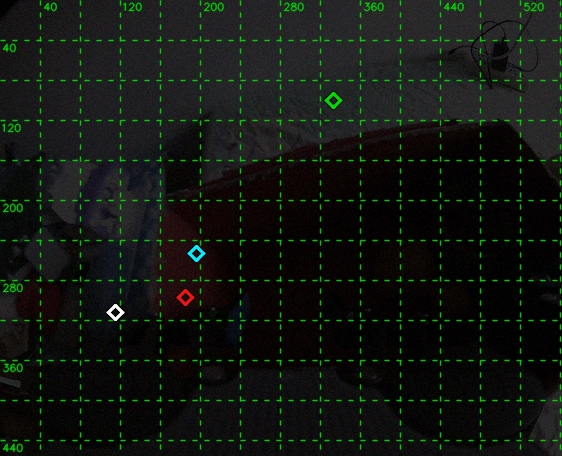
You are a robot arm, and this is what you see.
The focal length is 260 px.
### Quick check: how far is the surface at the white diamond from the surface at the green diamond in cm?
49.9 cm

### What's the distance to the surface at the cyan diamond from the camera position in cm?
21.6 cm

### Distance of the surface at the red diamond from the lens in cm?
17.8 cm

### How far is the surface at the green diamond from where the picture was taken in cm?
42.7 cm

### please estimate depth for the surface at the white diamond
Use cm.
29.6 cm

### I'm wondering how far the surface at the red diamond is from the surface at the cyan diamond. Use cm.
4.8 cm

